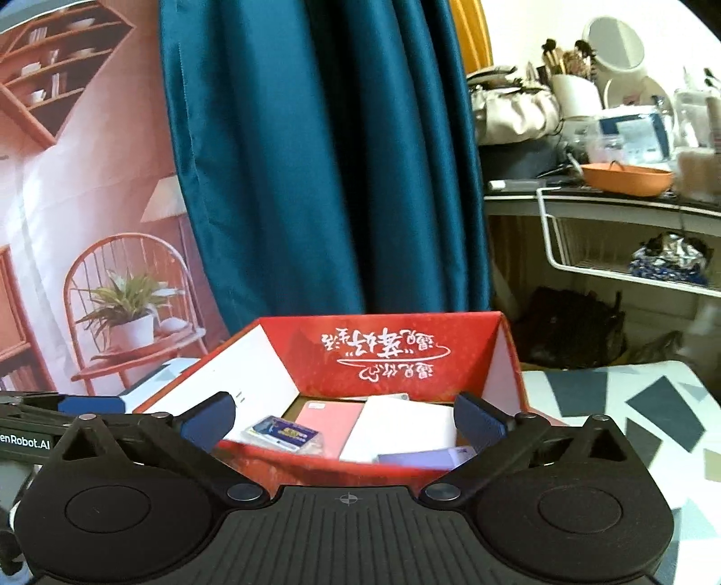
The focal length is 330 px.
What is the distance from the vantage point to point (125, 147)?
72.3 cm

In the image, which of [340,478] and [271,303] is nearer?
[340,478]

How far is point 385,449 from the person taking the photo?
0.31m

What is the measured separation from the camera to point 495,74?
43.1cm

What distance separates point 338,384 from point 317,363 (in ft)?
0.12

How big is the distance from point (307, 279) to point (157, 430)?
0.41 metres

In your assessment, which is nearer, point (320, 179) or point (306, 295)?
point (320, 179)

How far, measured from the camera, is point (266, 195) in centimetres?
42.0

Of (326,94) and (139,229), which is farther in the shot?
(139,229)

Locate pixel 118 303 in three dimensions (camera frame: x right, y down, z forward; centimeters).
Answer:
(-64.8, -3.2, 81.0)

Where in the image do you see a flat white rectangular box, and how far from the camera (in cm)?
[401, 425], 33.9 cm

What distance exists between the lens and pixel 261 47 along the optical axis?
0.31 metres

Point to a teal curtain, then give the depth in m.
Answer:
(316, 158), 0.391 m

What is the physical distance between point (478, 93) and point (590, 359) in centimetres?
61.2

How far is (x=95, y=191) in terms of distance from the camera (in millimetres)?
703

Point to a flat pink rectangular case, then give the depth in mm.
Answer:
[331,421], 373 mm

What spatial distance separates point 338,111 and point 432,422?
40.3cm

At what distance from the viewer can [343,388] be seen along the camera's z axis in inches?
16.42

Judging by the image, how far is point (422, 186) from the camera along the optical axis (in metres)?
0.40

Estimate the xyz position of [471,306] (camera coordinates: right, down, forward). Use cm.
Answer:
(19.9, -1.2, 50.8)
